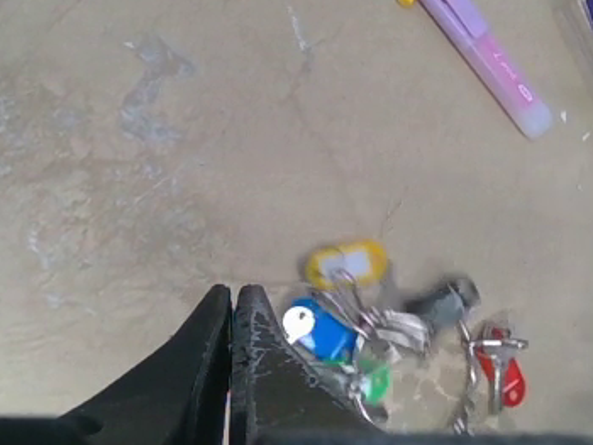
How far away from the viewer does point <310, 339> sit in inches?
Around 13.7 inches
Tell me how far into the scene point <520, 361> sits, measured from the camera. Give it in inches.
Around 16.0 inches
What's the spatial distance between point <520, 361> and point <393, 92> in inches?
Around 7.1 inches
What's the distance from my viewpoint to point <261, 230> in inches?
Around 13.7 inches
